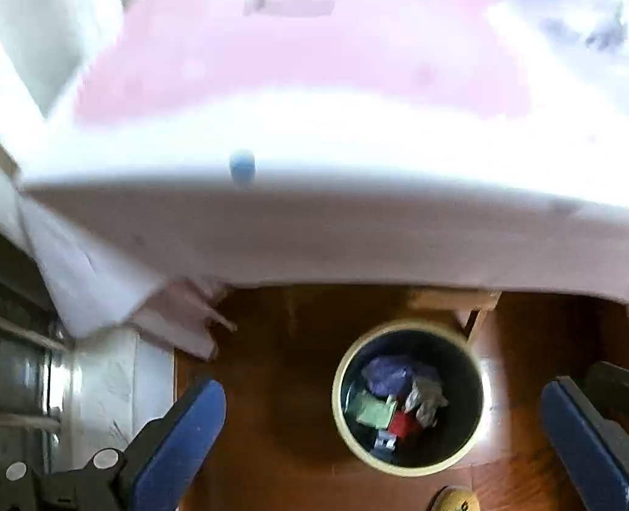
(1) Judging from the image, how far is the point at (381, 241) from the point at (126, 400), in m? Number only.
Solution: 0.452
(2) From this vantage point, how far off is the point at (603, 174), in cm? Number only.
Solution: 17.3
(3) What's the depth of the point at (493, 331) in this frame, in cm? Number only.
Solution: 77.5
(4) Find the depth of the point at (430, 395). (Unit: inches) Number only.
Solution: 25.4
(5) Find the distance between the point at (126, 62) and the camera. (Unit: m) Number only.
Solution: 0.222
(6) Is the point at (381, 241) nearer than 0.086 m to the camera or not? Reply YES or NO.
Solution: NO
